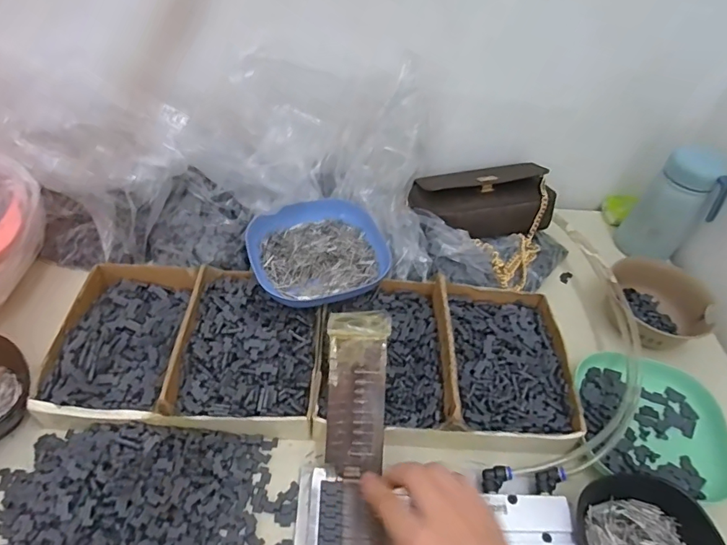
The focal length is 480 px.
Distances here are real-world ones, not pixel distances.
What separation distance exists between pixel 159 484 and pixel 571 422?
0.36 m

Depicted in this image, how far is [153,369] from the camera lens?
45.4 centimetres

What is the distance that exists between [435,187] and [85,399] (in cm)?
42.7

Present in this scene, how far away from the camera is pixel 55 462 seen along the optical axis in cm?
38.9

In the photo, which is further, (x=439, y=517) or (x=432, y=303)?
(x=432, y=303)

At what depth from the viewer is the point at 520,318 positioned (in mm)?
520

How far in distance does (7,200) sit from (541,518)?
55.9 cm

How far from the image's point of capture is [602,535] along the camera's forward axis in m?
0.38

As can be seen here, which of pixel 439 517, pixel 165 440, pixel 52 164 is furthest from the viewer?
pixel 52 164

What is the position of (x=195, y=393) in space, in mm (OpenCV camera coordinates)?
(-146, 106, 417)

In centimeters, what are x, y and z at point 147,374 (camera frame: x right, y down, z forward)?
(-20.3, 9.6, 45.1)

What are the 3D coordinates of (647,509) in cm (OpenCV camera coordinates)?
(23.6, 19.7, 39.8)

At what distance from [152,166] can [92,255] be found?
0.496ft

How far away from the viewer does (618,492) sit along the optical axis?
402mm

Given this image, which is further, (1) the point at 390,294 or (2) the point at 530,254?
(2) the point at 530,254

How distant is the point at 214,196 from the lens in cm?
54.8

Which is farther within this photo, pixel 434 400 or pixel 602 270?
pixel 602 270

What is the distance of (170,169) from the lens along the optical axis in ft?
1.62

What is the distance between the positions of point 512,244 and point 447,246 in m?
0.09

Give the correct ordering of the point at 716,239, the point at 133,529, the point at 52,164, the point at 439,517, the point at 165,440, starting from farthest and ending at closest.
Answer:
1. the point at 716,239
2. the point at 52,164
3. the point at 165,440
4. the point at 133,529
5. the point at 439,517

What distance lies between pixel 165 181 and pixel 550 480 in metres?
0.47

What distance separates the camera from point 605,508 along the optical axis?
15.61 inches

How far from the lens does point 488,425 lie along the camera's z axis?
430mm
